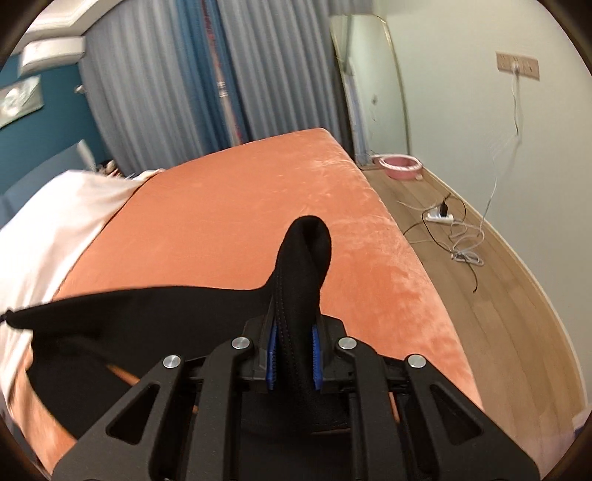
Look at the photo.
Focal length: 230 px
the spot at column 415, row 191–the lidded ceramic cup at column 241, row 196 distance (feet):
not found
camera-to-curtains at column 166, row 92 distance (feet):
4.7
